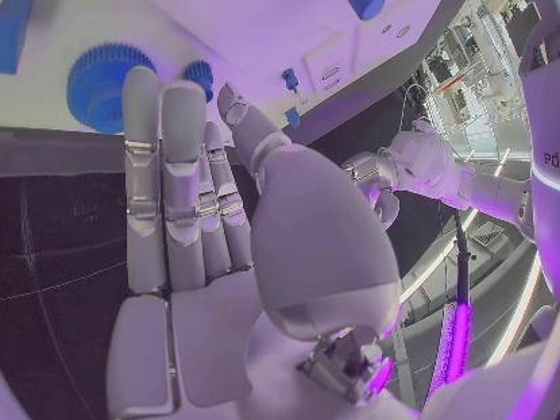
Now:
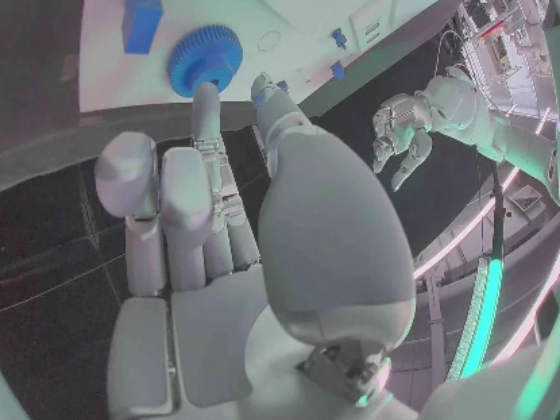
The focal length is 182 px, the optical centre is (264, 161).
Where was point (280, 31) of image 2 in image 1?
[209, 63]
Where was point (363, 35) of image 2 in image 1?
[320, 80]
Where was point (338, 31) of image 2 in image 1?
[289, 72]
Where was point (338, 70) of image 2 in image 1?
[293, 118]
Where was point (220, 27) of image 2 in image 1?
[125, 47]
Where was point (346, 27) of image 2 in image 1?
[299, 68]
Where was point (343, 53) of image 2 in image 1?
[297, 98]
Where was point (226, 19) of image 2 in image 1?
[132, 38]
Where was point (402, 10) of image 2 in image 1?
[365, 53]
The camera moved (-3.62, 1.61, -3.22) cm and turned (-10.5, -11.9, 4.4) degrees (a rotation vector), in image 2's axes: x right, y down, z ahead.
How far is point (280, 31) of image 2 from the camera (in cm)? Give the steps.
Same point in image 1: (209, 63)
Lens distortion: too large to triangulate
Estimated depth ~ 15.7 cm
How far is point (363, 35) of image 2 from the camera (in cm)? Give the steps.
Same point in image 1: (320, 80)
Lens distortion: too large to triangulate
Estimated depth ~ 22.3 cm
